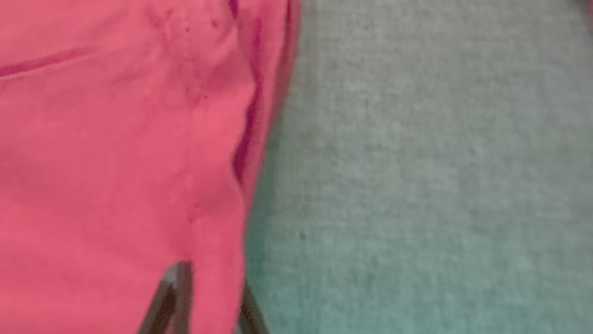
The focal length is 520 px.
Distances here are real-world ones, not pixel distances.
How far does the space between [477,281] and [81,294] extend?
0.262 ft

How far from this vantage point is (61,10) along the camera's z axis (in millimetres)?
144

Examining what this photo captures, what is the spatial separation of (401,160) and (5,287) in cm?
9.1

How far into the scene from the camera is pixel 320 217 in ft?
0.381

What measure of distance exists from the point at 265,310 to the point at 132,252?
0.098 ft

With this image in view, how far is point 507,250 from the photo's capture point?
0.373ft

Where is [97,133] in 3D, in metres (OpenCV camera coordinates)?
(-0.046, -0.008, 0.118)

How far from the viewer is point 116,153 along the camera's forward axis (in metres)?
0.115

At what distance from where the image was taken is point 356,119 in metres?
0.129

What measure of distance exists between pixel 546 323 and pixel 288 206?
0.179 feet

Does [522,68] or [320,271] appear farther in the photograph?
[522,68]

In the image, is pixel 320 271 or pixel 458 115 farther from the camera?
pixel 458 115

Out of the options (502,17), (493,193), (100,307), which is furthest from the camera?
(502,17)

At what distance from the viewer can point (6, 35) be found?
0.136 meters

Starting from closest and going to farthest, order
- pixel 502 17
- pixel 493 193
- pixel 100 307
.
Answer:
pixel 100 307
pixel 493 193
pixel 502 17

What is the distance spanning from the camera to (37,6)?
146mm

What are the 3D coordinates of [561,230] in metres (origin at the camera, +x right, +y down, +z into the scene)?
(0.053, 0.013, 0.116)

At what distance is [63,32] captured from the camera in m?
0.136

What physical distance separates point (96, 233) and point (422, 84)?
0.274ft

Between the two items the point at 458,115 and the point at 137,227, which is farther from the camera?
the point at 458,115

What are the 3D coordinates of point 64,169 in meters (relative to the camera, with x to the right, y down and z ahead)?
(-0.052, 0.000, 0.113)

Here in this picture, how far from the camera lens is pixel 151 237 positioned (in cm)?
10.5

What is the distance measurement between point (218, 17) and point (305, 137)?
3.6 centimetres
